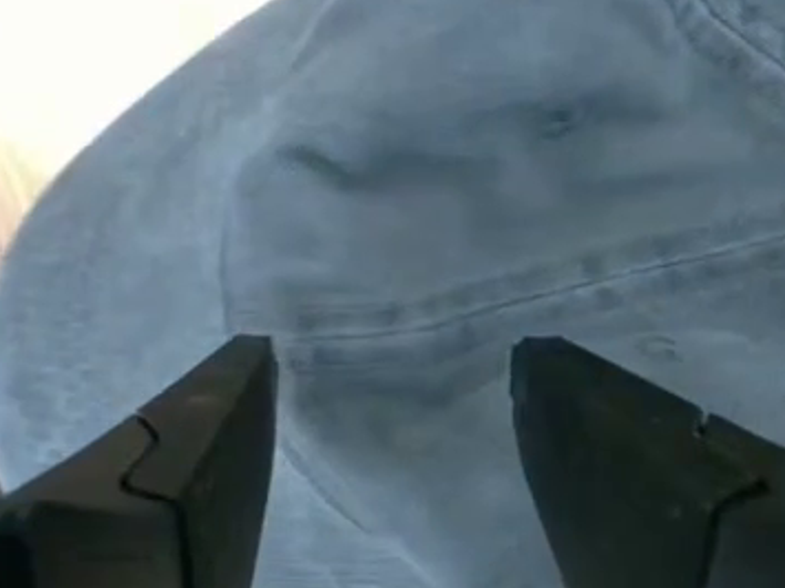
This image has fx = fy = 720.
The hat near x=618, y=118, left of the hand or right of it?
Confirmed: right.
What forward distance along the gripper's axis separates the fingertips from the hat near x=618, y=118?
Looks like 1.3 in.
